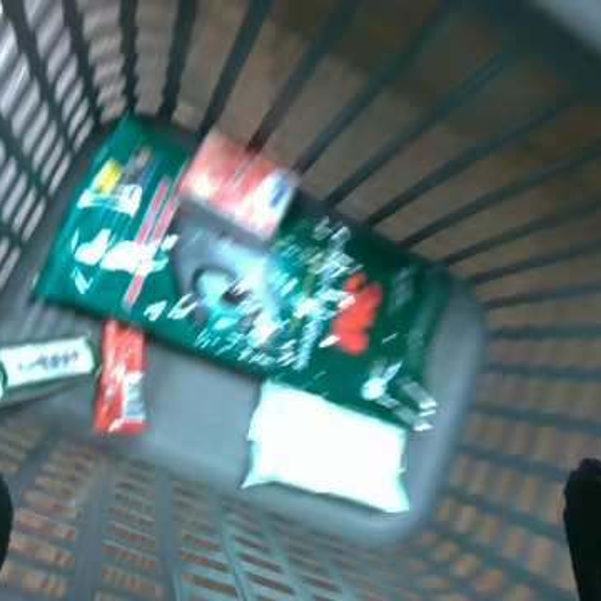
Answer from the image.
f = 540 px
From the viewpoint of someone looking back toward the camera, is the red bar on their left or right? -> Right
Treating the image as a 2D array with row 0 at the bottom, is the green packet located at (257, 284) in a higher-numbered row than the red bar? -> Yes
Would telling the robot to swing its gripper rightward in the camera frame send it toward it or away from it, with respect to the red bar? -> Away from it
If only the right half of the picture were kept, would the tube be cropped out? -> Yes
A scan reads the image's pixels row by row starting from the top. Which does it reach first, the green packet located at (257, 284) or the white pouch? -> The green packet
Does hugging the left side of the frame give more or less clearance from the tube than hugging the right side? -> Less
